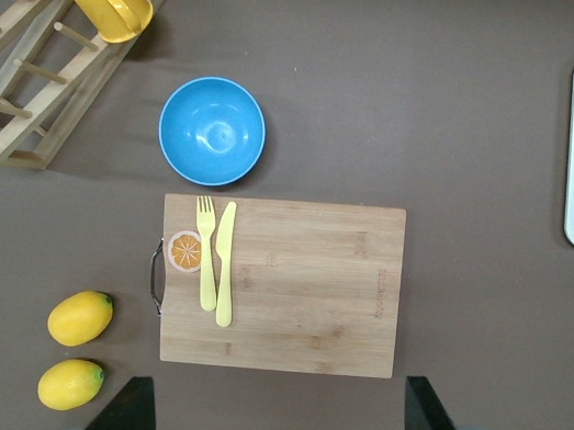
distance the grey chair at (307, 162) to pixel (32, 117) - not in this picture
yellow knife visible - yes
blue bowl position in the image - (212, 131)
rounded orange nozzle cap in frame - no
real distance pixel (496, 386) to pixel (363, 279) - 25 centimetres
